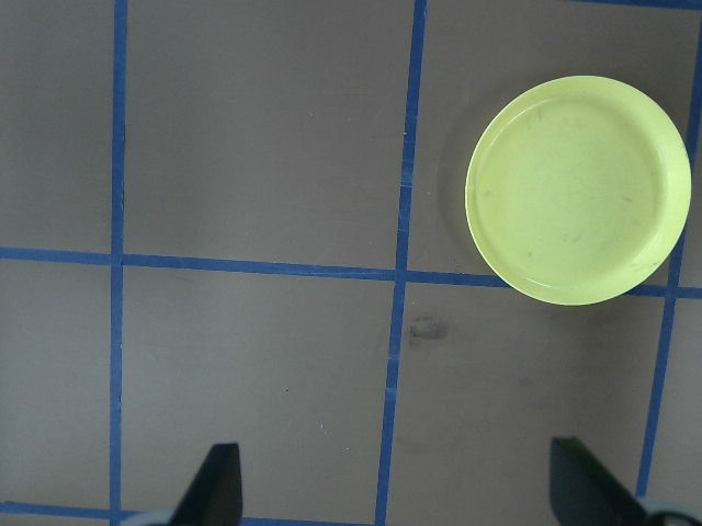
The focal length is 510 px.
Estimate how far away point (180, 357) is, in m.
0.446
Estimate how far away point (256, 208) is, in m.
0.430
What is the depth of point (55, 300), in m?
0.439
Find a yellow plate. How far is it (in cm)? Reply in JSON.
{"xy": [579, 190], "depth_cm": 42.6}
